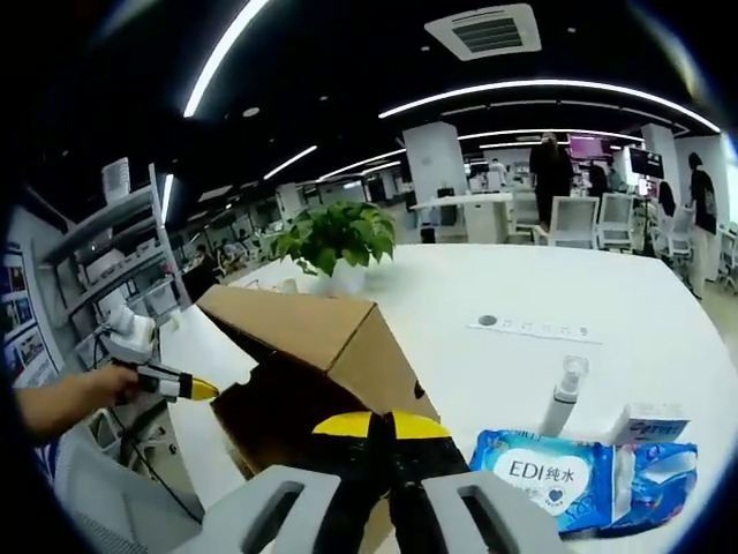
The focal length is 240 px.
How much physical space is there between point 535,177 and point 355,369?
2.735 m

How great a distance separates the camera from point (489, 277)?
26.08 inches

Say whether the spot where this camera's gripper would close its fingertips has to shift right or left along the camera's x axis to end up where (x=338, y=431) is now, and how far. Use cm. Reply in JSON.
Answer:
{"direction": "left", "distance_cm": 2.7}

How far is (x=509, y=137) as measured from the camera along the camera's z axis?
4.729 m

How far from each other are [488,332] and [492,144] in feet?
22.089

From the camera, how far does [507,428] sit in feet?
0.816

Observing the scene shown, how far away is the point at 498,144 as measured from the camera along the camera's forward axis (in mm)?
4960

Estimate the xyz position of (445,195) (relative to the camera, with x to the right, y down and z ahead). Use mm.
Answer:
(1424, -2208, 4886)

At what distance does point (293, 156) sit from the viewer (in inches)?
186.22

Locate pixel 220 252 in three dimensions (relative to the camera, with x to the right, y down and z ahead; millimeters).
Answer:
(-3874, -1084, 4954)

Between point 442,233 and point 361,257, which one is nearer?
point 361,257

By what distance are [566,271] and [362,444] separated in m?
0.767

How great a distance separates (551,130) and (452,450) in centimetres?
696.4

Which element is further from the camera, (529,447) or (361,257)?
(361,257)

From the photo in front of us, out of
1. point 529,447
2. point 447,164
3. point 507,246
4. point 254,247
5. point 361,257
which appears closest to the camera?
point 529,447

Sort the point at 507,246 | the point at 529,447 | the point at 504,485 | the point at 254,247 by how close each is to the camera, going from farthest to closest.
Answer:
the point at 254,247 > the point at 507,246 > the point at 529,447 > the point at 504,485

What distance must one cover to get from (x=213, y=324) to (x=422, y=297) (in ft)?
2.690

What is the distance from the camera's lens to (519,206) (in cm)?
243.6

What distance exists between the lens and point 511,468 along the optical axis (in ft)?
0.574

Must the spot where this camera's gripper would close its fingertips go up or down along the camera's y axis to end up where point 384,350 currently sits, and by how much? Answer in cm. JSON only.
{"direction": "up", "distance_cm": 3.1}

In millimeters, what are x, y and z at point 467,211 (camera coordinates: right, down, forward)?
(1123, -1095, 2879)

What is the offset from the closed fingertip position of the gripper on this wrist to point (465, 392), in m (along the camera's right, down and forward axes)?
(0.114, 0.087, 0.199)

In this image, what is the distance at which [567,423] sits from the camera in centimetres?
21.6

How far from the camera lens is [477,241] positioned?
9.821 feet

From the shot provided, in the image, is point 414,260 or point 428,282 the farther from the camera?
point 414,260

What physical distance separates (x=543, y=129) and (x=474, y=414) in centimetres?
687.7

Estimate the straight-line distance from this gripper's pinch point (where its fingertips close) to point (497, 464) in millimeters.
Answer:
168
